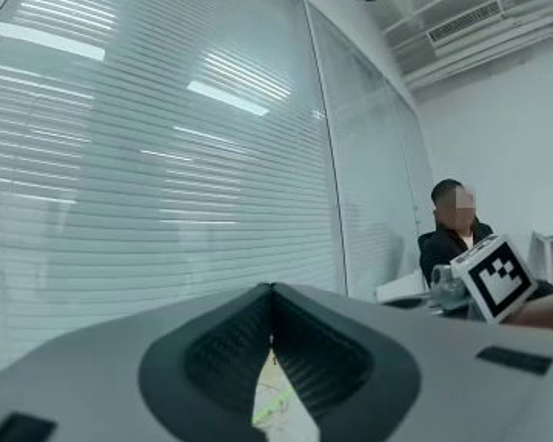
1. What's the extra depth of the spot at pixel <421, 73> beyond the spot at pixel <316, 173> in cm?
119.3 centimetres.
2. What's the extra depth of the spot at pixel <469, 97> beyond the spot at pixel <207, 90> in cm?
142.1 centimetres.
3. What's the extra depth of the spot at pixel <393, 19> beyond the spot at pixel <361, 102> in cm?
64.6 centimetres.
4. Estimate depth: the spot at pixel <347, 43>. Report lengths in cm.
118.6 centimetres.
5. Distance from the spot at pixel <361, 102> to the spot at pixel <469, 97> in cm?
196.2 centimetres.
